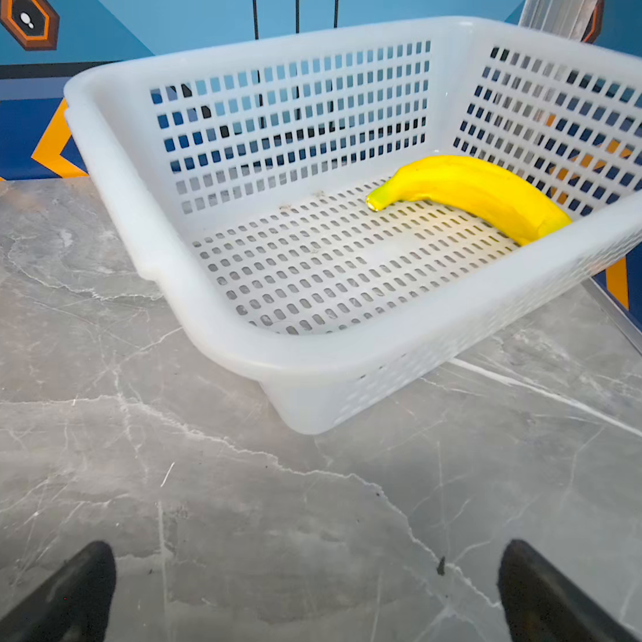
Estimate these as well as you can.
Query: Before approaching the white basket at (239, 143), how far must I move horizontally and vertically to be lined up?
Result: Left 4.6 cm and up 7.7 cm.
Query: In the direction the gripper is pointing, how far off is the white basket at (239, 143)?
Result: 26.4 cm.
